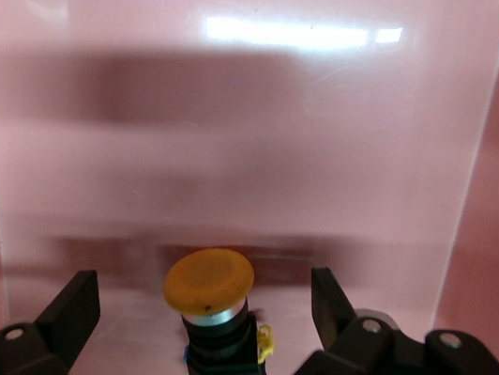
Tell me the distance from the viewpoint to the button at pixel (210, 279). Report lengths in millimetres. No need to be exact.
roughly 160 millimeters
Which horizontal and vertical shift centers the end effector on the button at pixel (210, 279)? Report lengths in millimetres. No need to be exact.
2 millimeters to the right / 4 millimeters up
